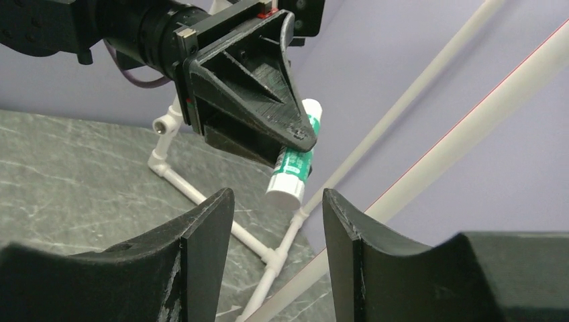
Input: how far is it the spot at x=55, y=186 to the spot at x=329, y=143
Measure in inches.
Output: A string stretched from the spot at x=55, y=186 to the spot at x=329, y=143 would measure 24.1 inches.
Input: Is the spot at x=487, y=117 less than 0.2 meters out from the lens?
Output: No
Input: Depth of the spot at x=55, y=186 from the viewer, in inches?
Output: The spot at x=55, y=186 appears at a camera distance of 20.9 inches.
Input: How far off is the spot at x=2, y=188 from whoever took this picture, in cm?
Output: The camera sees the spot at x=2, y=188 at a depth of 48.1 centimeters.
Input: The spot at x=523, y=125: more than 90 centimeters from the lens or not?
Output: No
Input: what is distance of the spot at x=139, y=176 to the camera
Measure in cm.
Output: Looking through the camera, the spot at x=139, y=176 is about 65.1 centimeters away.
